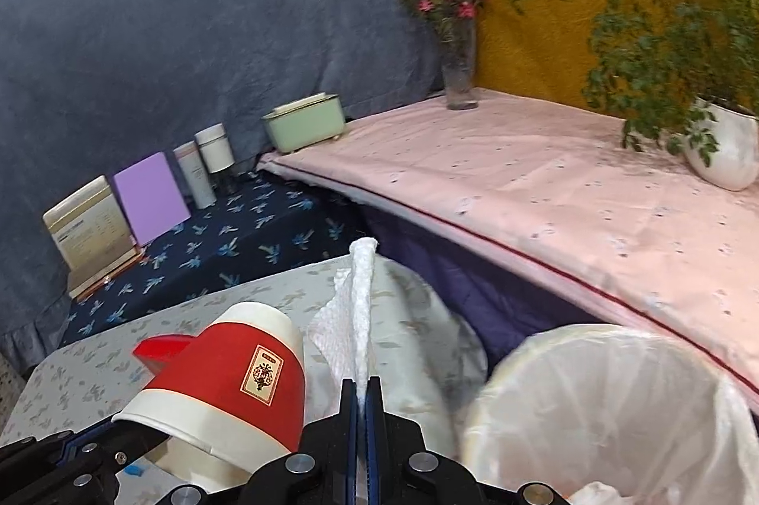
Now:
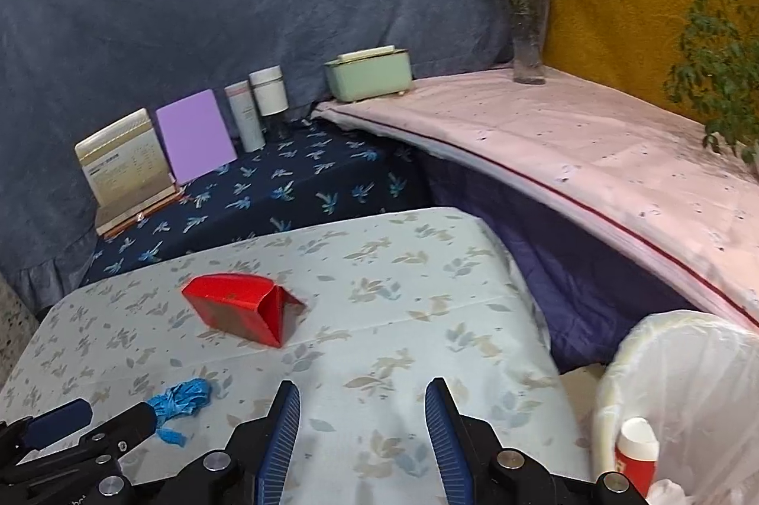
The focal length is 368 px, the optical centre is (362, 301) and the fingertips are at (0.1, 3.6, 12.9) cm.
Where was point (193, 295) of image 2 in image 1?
[142, 355]
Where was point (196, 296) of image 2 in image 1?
[145, 356]
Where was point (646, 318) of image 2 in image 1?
[528, 339]
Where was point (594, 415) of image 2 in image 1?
[460, 436]
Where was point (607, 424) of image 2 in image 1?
[471, 444]
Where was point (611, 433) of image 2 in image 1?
[476, 452]
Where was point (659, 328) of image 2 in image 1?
[542, 347]
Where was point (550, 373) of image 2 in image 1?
[430, 400]
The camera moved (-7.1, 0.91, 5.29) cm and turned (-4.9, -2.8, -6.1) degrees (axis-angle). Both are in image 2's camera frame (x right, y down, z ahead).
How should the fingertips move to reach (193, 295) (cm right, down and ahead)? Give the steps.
Same point in image 1: (142, 355)
Lens distortion: too large to triangulate
Depth ~ 27.8 cm
Right of the camera ~ -13.8 cm
Down from the camera ~ -0.5 cm
Offset = (right, down, depth) - fingertips = (-13.8, -0.5, 27.8) - (0.1, 3.6, 12.9) = (-13.9, -4.1, 14.9) cm
Would closing now pinch that exact spot? no
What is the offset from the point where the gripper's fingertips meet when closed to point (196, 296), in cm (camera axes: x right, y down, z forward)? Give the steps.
Same point in image 1: (145, 356)
Lens distortion: too large to triangulate
Depth ~ 27.8 cm
Right of the camera ~ -13.5 cm
Down from the camera ~ -0.4 cm
Offset = (right, down, depth) - fingertips = (-13.5, -0.4, 27.8) - (0.1, 3.6, 12.9) = (-13.6, -4.0, 14.9) cm
Would closing now pinch that exact spot? no
